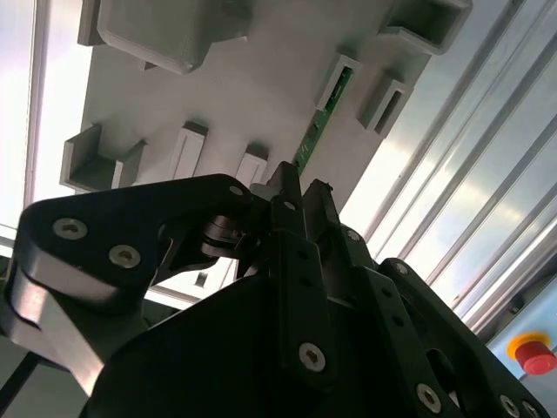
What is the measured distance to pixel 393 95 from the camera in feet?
0.728

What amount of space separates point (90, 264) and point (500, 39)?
0.270 m

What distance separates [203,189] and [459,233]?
10.37 inches

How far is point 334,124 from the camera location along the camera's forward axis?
0.246 m

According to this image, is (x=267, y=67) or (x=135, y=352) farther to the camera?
(x=267, y=67)

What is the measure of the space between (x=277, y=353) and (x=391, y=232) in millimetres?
253

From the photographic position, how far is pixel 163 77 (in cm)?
23.1

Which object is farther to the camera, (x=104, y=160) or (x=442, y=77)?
(x=104, y=160)

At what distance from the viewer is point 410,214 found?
0.289 meters

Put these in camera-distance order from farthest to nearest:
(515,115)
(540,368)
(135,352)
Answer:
(540,368) → (515,115) → (135,352)

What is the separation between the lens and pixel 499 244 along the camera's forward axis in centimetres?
30.1

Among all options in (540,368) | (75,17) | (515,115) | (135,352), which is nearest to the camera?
(135,352)

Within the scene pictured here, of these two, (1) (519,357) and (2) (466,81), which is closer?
(2) (466,81)

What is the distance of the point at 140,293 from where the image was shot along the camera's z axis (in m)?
0.071

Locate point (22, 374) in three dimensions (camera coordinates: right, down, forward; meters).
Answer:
(-0.788, 0.518, 1.054)

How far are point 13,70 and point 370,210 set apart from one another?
28.3 centimetres

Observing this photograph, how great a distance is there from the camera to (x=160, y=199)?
0.308 ft

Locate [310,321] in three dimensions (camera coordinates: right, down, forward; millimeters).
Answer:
(7, 24, 73)

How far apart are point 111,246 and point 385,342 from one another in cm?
6.3

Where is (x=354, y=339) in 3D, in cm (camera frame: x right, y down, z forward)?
(1.9, 3.2, 8.4)

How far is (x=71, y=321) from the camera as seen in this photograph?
6.6 cm

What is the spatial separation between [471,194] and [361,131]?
4.36 inches

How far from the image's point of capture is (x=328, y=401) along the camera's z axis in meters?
0.065
